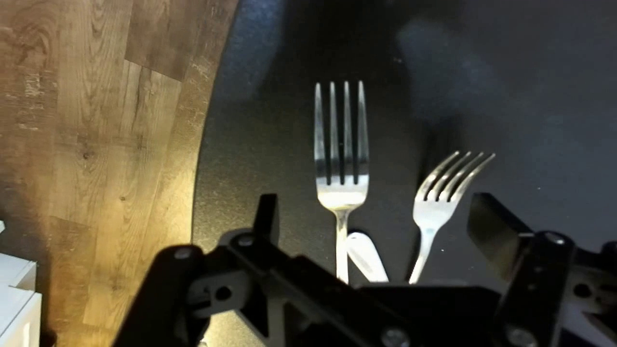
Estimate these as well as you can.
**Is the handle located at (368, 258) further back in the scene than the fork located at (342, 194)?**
Yes.

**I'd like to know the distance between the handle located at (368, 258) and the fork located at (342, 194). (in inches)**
2.6

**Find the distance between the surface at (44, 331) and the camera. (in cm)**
149.9

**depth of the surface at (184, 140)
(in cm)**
102.2

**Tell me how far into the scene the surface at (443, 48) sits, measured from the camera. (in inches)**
6.1

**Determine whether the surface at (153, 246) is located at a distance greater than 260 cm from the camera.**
No.

